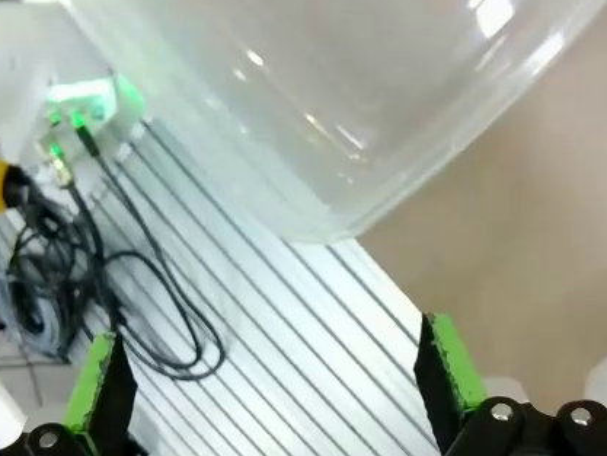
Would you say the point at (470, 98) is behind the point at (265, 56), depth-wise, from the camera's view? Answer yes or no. no
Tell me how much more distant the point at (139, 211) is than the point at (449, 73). 28.5 cm
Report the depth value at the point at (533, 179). 28.1 cm
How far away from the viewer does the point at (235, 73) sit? 32.9 cm
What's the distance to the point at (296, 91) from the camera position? 31.9 cm
